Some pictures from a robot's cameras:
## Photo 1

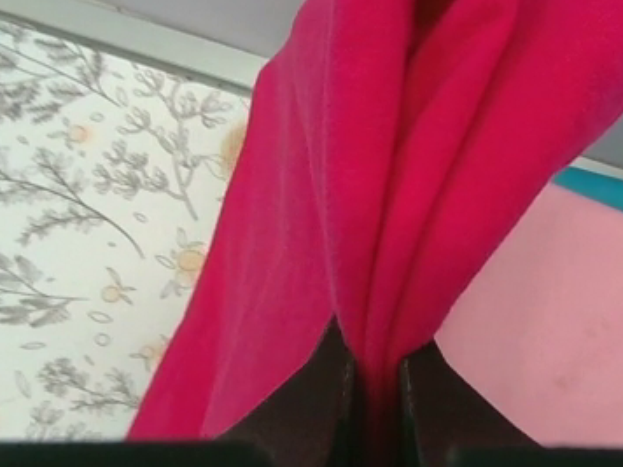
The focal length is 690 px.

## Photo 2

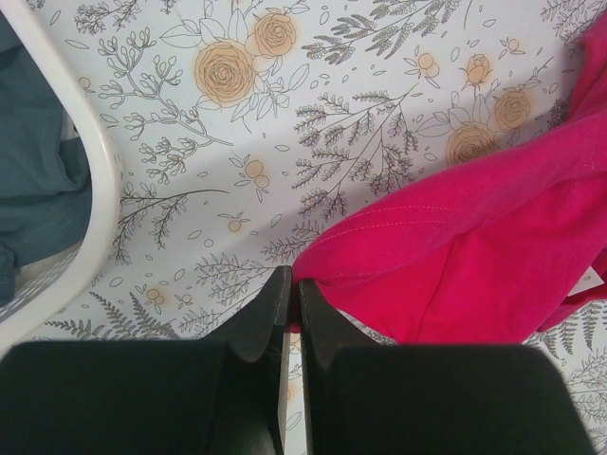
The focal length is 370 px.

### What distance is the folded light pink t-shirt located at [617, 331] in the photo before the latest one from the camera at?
Roughly 307 mm.

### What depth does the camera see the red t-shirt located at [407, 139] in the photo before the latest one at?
Roughly 110 mm.

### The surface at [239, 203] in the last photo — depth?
Roughly 262 mm.

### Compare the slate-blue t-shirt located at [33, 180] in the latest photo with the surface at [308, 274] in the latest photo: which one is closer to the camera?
The surface at [308, 274] in the latest photo.

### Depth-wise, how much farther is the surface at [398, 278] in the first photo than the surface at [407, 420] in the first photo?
Roughly 22 mm.

